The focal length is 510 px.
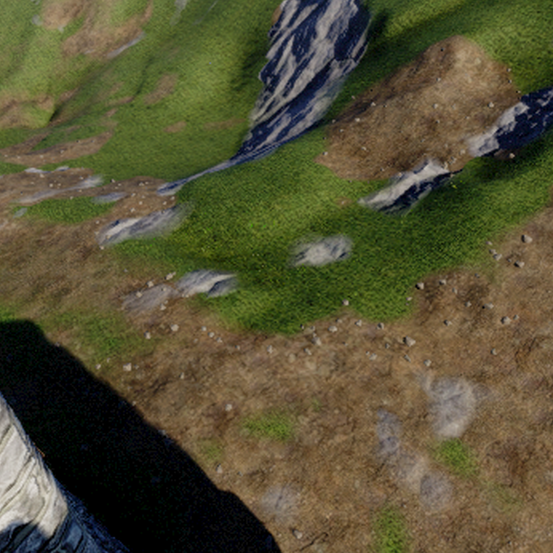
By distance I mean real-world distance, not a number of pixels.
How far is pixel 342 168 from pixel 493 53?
1056cm

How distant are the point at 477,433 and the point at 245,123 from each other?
2806 centimetres

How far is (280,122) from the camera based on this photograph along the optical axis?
35054 mm

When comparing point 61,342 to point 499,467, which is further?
point 61,342

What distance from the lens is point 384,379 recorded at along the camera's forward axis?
18.5m

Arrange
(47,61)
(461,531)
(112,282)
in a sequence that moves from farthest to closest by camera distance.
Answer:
(47,61) > (112,282) > (461,531)

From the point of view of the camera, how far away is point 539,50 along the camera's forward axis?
27718 mm

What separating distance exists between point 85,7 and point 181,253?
144 ft

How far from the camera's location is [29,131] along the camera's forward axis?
42.7 meters

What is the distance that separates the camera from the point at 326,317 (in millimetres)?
20289

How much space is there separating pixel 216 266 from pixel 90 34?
136ft

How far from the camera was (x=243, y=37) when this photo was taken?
44.3 meters

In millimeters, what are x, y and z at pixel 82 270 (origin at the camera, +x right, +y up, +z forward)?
(-9325, 285, 23541)

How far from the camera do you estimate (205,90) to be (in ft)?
138

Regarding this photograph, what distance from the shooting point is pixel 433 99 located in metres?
27.8

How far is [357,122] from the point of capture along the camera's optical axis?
2883 cm

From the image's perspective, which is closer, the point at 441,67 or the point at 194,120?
the point at 441,67

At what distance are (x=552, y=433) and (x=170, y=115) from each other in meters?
33.4

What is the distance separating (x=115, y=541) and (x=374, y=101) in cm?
2520

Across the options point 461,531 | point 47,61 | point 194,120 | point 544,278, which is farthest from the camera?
point 47,61

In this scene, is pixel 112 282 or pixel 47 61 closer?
pixel 112 282

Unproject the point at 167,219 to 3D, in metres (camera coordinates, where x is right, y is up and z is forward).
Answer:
(-6.00, 3.14, 27.06)

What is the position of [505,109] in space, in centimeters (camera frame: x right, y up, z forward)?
(1100, 840, 2640)
